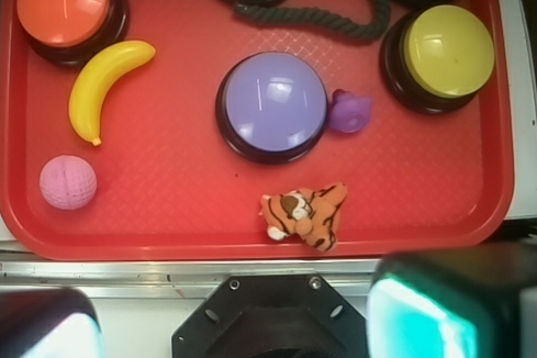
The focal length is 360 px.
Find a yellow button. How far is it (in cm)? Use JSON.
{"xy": [448, 53], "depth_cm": 27.5}
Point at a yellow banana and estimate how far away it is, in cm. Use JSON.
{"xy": [107, 86], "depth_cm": 28.0}
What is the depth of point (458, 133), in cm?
29.9
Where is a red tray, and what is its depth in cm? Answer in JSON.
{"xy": [183, 224], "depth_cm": 29.2}
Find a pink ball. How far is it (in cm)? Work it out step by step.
Location: (68, 182)
Endpoints: (40, 182), (97, 182)
Apparent size = 97 − 40 = 57 px
Actual size ≈ 3.9 cm
Depth = focal length × actual size / apparent size = 360 × 3.9 / 57 = 24.6 cm
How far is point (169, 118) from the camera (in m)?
0.29
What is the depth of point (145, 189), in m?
0.29
